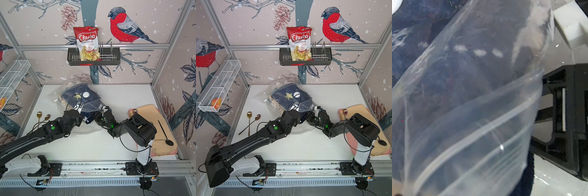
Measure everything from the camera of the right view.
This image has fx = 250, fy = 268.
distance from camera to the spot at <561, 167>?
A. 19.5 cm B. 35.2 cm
A
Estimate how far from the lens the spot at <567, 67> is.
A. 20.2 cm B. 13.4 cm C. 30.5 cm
A
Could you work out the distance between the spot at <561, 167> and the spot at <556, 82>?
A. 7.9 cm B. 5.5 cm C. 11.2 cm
B
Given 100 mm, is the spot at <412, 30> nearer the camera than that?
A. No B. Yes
A
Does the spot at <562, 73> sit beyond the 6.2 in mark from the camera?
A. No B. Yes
B
